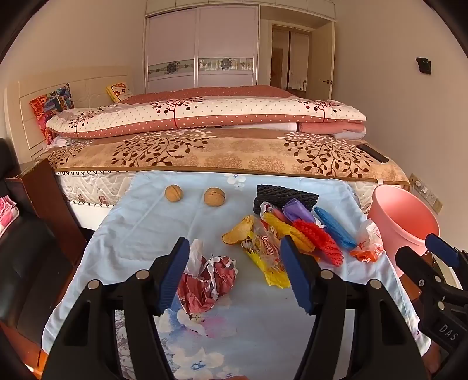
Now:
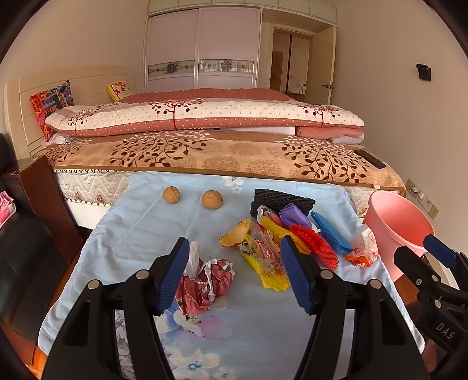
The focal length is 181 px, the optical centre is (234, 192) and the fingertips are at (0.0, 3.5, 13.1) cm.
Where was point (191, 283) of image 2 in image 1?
[193, 282]
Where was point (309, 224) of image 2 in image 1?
[313, 219]
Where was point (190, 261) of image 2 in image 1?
[192, 259]
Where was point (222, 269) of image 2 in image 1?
[225, 267]
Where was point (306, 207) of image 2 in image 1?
[309, 202]
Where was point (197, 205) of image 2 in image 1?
[200, 203]
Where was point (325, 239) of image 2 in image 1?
[330, 234]
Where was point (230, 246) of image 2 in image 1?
[233, 243]
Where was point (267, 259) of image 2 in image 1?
[271, 256]
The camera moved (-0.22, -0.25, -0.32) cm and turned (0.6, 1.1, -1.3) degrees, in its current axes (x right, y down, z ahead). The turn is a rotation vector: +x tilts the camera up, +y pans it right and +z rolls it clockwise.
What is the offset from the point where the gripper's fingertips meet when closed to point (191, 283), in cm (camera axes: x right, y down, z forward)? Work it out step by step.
Same point in image 1: (193, 282)
Lens distortion: too large to triangulate
Estimated depth ≈ 17.7 cm
Right of the camera ≈ -4.8 cm
Down from the camera ≈ 10.1 cm
Offset = (right, down, depth) - fingertips = (-4.8, 10.1, 17.7) - (0.0, 3.5, 13.1) = (-4.8, 6.6, 4.6) cm
Would the fingertips close on that exact spot? no
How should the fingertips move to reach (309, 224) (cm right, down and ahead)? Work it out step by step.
Same point in image 1: (313, 219)
Lens distortion: small
Without the rotation = (313, 219) rotated by (-0.6, -1.1, 1.3) degrees = (308, 222)
Shift in y = 222 - 224 = -2 px, too small to triangulate
Estimated depth ≈ 24.9 cm
Right of the camera ≈ 11.2 cm
Down from the camera ≈ 4.7 cm
Offset = (right, down, depth) - fingertips = (11.2, 4.7, 24.9) - (0.0, 3.5, 13.1) = (11.2, 1.2, 11.8) cm
Would the fingertips close on that exact spot? no
